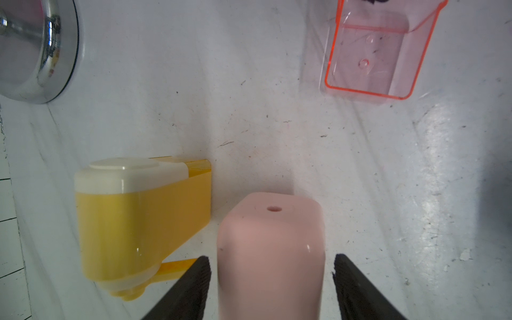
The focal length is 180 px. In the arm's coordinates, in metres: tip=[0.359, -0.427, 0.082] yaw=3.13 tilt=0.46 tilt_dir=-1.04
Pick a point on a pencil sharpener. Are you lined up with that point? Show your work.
Pencil sharpener: pixel (270, 230)
Spot straight below the gripper: (261, 261)
Gap right in the picture ≈ 0.009 m
Gap up in the picture ≈ 0.024 m
Picture right, in the arm's axes = (cos(yaw), sin(yaw)) = (cos(3.13), sin(3.13)) = (-1.000, 0.012)
Picture up, in the arm's axes = (-sin(yaw), cos(yaw)) = (-0.012, -1.000)
Move = gap right × picture right + gap up × picture up = 0.009 × (-1.000, 0.012) + 0.024 × (-0.012, -1.000) = (-0.009, -0.024) m
Goal = tip + move = (0.359, -0.427) + (-0.009, -0.024) = (0.350, -0.451) m
Distance to move = √((-0.009)² + (-0.024)²) = 0.026 m
Lined up (within 0.02 m)? 0.026 ≥ 0.02, so no
